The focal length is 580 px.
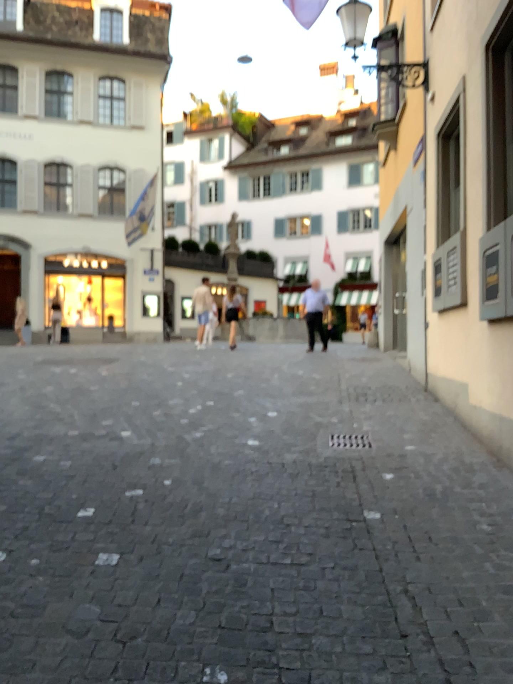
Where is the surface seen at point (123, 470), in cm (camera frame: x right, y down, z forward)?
(-92, 94, 398)

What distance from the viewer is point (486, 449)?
15.3 ft

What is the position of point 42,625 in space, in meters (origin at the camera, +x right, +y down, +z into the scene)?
(-0.83, 1.13, 2.24)

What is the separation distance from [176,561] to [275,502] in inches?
37.1

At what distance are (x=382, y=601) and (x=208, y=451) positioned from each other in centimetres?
220

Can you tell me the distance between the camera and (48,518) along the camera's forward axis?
3193 millimetres

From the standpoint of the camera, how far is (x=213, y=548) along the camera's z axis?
115 inches

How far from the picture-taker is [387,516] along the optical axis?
3.42 m

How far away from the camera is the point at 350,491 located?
3.80 m

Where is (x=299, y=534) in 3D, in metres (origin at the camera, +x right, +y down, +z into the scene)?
(0.24, 1.08, 3.12)

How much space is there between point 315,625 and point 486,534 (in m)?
1.32

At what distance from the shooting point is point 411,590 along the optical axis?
2.59 metres

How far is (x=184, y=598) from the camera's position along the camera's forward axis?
2.45m

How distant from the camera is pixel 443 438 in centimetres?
498

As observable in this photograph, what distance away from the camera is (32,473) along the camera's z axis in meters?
3.88
